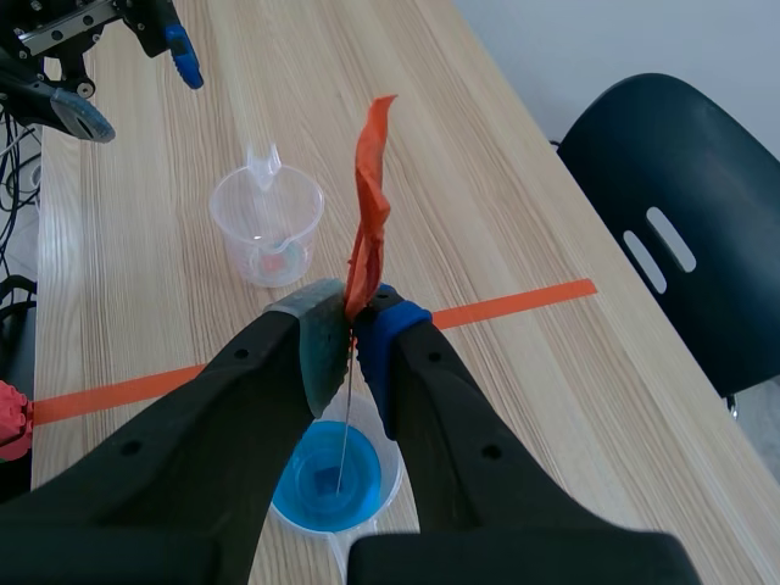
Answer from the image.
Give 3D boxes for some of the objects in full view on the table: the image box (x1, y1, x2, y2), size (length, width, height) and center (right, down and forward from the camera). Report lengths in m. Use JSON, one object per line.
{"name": "clear plastic cup", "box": [210, 145, 324, 288], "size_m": [0.101, 0.091, 0.087], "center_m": [-0.111, -0.058, 0.444]}

